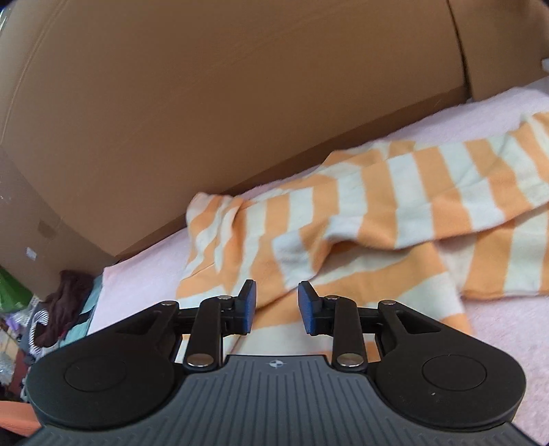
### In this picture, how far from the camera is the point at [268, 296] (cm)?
about 18.7 cm

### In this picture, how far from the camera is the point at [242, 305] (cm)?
about 9.6 cm

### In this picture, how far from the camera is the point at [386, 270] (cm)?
about 14.6 cm

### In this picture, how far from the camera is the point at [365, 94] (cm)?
about 23.0 cm

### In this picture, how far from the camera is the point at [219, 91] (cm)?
about 22.8 cm

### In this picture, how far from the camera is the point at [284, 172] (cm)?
about 30.8 cm

